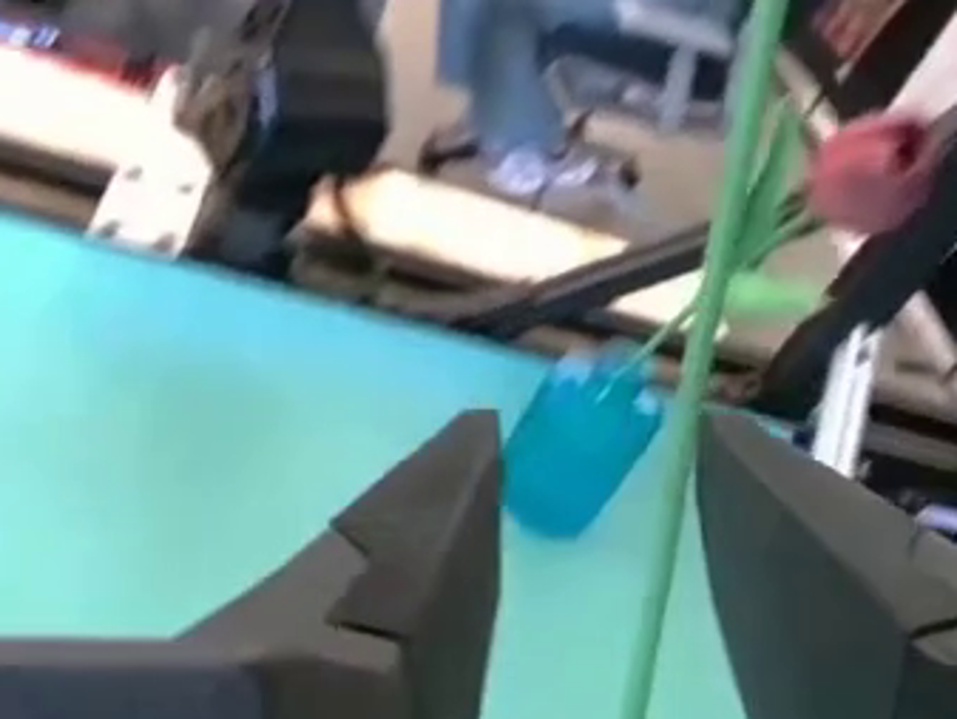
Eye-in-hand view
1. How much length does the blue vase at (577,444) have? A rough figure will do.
I'd guess 4 in.
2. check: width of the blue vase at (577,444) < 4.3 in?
Yes.
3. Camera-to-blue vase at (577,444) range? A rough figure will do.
About 18 in.
